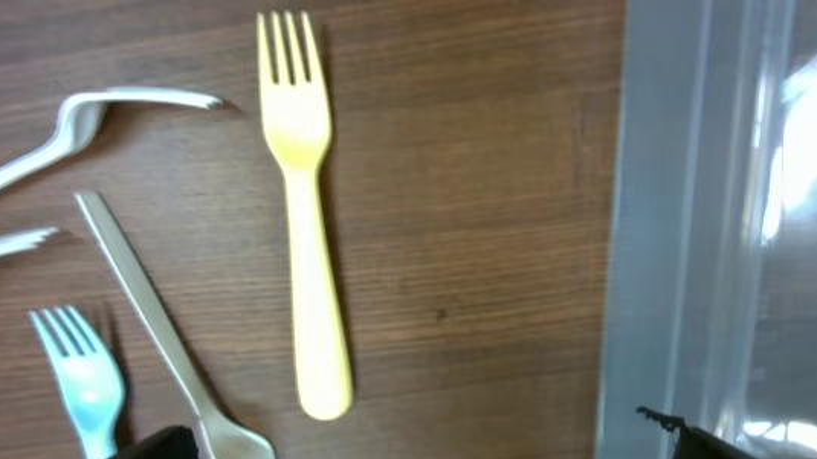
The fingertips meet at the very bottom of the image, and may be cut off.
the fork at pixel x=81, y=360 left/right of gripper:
left
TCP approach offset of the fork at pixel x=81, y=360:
0.100 meters
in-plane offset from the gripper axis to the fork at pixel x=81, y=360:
0.151 meters left and 0.052 meters down
